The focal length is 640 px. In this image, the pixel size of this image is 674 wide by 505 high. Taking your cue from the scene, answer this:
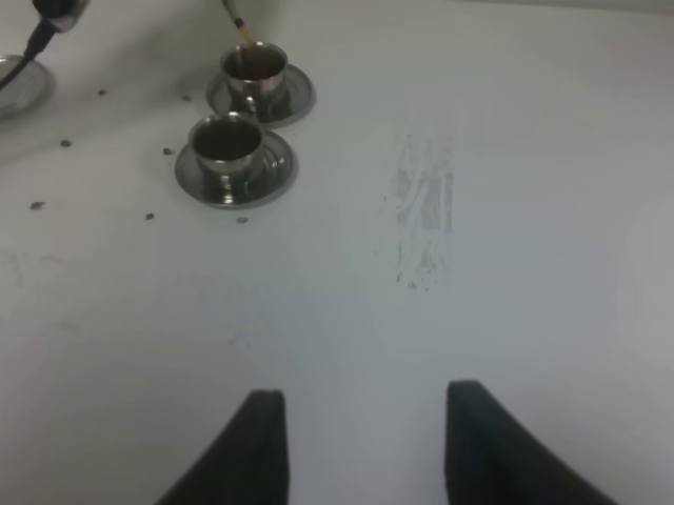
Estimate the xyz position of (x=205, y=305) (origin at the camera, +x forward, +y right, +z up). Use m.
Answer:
(0.444, -0.092, -0.036)

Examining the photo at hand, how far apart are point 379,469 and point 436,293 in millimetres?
133

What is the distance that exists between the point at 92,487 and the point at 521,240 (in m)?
0.430

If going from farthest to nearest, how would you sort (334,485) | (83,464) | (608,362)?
(608,362) > (334,485) > (83,464)

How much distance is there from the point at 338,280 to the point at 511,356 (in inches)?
5.03

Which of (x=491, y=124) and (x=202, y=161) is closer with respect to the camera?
(x=202, y=161)

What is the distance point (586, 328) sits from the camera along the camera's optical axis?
432mm

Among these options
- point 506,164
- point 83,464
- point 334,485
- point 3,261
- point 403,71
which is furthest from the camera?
point 403,71

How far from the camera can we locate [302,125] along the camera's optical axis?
567mm

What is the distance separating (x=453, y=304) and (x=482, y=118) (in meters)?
0.207

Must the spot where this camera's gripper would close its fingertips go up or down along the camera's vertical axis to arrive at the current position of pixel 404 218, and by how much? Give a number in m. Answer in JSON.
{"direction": "up", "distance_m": 0.057}

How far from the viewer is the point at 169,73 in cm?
61.4

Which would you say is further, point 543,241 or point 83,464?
point 543,241

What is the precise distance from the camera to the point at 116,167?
0.531 m

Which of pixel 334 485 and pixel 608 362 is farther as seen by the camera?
pixel 608 362

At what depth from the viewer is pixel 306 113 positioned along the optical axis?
577mm

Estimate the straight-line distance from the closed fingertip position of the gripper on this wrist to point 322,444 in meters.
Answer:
0.274

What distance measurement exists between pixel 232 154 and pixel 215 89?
0.113 metres

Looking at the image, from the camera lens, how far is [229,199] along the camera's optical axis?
500 mm

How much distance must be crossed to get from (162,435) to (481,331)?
213mm

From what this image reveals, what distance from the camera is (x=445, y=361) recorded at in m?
0.416

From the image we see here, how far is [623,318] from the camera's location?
0.437 metres

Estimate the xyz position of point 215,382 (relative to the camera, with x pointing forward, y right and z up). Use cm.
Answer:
(40.6, -7.8, -8.1)

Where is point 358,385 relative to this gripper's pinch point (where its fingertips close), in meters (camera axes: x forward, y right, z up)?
(0.284, 0.010, -0.053)

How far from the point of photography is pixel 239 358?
417mm

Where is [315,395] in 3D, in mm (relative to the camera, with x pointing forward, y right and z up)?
(400, -15, -88)

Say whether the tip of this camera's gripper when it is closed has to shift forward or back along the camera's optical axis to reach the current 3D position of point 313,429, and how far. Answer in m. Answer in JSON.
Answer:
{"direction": "forward", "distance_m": 0.266}
